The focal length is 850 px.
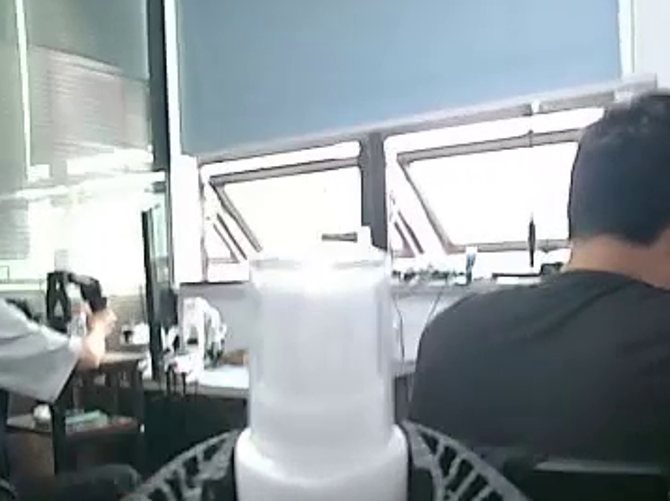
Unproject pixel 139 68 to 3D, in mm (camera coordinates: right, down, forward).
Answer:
(-774, -721, 3476)

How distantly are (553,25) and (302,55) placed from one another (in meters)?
0.945

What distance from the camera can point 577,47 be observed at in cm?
226.5

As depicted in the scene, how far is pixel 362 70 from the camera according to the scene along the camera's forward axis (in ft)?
9.078

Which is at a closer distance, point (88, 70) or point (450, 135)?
point (450, 135)

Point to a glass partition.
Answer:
[30, 144]

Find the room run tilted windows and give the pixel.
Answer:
[496, 191]

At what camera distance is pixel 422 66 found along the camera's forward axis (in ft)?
8.540

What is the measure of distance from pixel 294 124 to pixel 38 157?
3.199 ft

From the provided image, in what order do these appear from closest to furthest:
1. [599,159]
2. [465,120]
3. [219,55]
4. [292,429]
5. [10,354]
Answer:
[292,429], [599,159], [10,354], [465,120], [219,55]

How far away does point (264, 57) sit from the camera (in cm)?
307.5

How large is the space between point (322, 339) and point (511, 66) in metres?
2.391

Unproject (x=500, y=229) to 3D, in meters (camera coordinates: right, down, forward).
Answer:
(0.460, -0.060, 2.349)

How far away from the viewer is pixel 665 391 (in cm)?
76.3

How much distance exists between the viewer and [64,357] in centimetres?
188.1

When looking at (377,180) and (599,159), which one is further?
(377,180)

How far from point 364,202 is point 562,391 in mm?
1900

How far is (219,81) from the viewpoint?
3247 millimetres

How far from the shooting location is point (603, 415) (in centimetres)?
77.3
